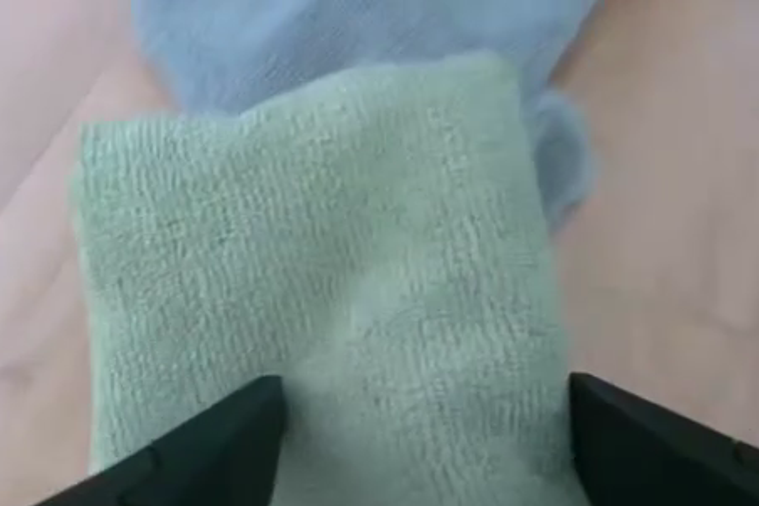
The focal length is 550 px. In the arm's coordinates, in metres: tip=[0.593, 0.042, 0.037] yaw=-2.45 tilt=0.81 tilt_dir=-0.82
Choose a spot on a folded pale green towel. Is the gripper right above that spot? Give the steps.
Folded pale green towel: pixel (341, 303)
Spot straight below the gripper: (427, 402)
Gap right in the picture ≈ -0.016 m
Gap up in the picture ≈ 0.018 m
Picture right, in the arm's axes = (cos(yaw), sin(yaw)) = (cos(-2.45), sin(-2.45)) = (-0.770, -0.638)
Picture up, in the arm's axes = (-sin(yaw), cos(yaw)) = (0.638, -0.770)
Move = gap right · picture right + gap up · picture up = -0.016 · (-0.770, -0.638) + 0.018 · (0.638, -0.770) = (0.024, -0.004) m
New position = tip + move = (0.593, 0.042) + (0.024, -0.004) = (0.617, 0.038) m
Length of the move = √(0.024² + (-0.004)²) = 0.024 m
Lined up (within 0.02 m)? 0.024 ≥ 0.02, so no
